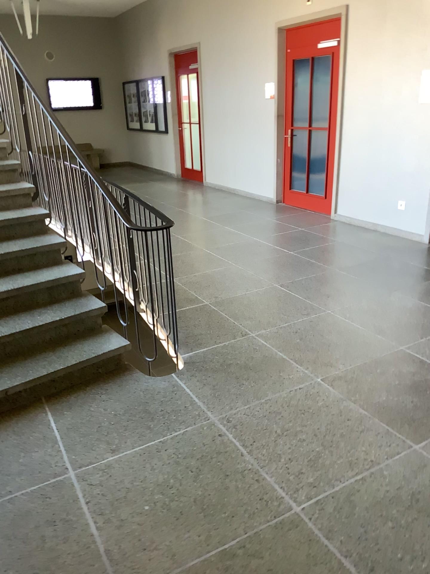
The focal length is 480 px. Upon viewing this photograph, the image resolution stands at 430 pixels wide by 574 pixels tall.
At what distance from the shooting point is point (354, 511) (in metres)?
1.86

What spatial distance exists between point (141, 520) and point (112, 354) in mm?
1211

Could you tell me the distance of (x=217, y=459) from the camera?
7.07 ft

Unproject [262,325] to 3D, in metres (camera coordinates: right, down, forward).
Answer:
(0.35, 0.32, 3.42)

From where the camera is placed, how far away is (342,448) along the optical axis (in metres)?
2.19

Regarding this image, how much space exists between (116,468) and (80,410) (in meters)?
0.53

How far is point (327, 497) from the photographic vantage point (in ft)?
6.31

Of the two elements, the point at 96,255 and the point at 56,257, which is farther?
the point at 56,257

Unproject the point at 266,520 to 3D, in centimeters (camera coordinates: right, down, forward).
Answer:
(20, 92, 183)

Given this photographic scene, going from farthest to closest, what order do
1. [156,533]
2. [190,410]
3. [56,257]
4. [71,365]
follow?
1. [56,257]
2. [71,365]
3. [190,410]
4. [156,533]

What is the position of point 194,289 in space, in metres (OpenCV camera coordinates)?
(-0.17, 0.07, 4.11)

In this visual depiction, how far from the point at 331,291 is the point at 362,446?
1909mm

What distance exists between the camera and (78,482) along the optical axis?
6.71ft

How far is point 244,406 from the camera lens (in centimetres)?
253

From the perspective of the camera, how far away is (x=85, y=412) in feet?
8.26

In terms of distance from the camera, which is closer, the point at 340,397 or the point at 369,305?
the point at 340,397

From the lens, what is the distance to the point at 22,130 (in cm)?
409

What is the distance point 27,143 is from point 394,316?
3387mm

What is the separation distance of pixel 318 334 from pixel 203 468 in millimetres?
1462

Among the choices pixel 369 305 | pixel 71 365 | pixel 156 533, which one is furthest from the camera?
pixel 369 305

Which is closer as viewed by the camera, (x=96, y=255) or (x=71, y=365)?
(x=71, y=365)

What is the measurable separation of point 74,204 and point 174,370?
1.33 m

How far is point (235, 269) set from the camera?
4.55m
